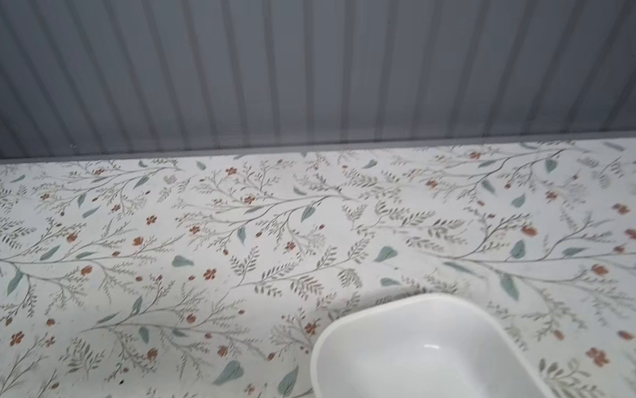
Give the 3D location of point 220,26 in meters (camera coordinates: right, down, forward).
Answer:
(-0.145, -0.231, 0.531)

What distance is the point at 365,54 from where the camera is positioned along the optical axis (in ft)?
1.856

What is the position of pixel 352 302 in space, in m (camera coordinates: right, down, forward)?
(0.036, 0.110, 0.411)

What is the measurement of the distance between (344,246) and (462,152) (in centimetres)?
25.2

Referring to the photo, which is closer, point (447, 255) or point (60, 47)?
point (447, 255)

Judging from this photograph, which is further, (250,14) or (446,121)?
(446,121)

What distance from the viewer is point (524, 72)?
23.28 inches

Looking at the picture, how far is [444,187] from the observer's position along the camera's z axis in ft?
1.785

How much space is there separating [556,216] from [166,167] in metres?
0.558

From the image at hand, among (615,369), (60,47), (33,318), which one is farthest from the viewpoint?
(60,47)

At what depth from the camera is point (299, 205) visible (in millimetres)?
523

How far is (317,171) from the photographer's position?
57.5cm

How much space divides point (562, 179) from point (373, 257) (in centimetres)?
28.7

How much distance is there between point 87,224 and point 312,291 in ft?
1.153

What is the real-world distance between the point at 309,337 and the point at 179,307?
0.509 ft

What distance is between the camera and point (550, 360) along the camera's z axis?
14.50 inches

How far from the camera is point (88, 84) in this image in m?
0.577

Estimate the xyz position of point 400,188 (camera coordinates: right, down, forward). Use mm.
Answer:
(111, -12, 546)

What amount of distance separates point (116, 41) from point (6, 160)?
35.3 cm

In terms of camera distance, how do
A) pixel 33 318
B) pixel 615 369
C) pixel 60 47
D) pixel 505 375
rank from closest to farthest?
pixel 505 375 → pixel 615 369 → pixel 33 318 → pixel 60 47

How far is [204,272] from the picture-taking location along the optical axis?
44.0 cm

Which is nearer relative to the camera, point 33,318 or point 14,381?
point 14,381

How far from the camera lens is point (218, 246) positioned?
18.46 inches
